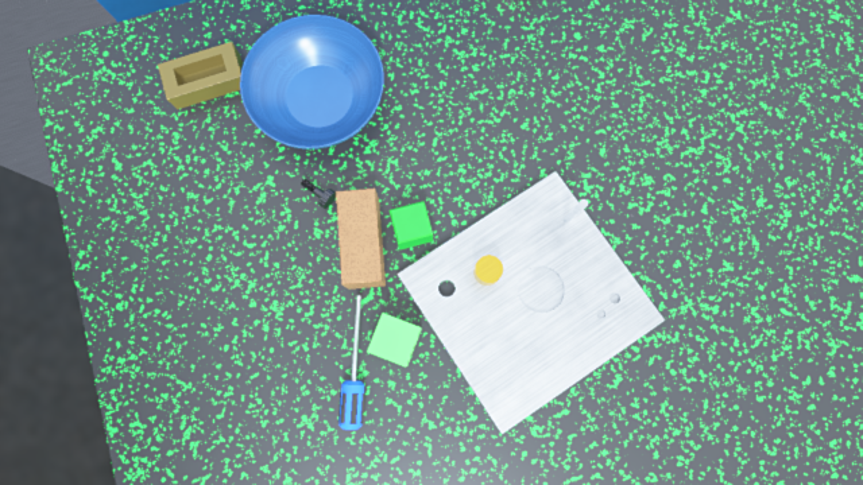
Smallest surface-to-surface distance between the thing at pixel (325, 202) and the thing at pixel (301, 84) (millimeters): 29 mm
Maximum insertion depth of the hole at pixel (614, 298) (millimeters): 5 mm
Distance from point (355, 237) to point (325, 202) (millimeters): 54 mm
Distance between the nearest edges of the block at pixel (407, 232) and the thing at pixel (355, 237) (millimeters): 11 mm
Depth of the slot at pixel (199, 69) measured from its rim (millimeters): 17 mm
